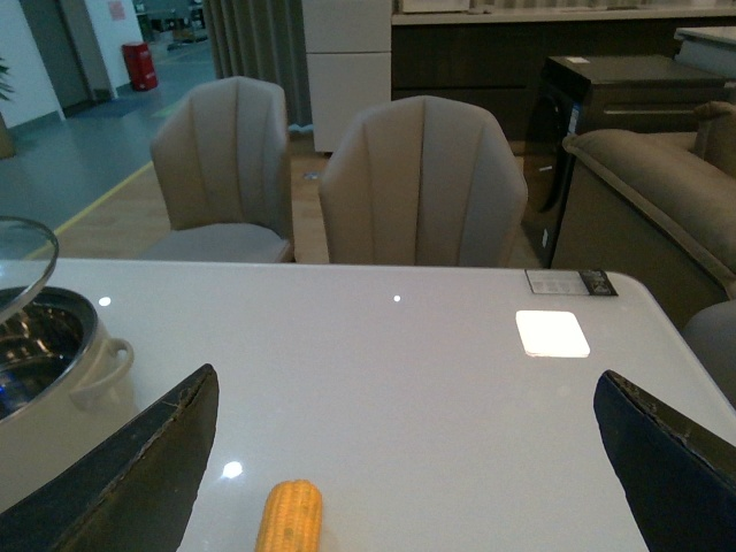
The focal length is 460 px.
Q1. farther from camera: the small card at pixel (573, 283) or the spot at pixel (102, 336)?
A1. The small card at pixel (573, 283).

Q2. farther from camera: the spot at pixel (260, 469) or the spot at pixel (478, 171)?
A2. The spot at pixel (478, 171).

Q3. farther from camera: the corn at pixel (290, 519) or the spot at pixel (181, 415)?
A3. The corn at pixel (290, 519).

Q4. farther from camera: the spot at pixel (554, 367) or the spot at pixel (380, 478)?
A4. The spot at pixel (554, 367).

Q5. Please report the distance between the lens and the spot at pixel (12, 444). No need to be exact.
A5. Approximately 359 millimeters.

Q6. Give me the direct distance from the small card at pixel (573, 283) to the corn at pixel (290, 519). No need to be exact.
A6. Approximately 611 millimeters.

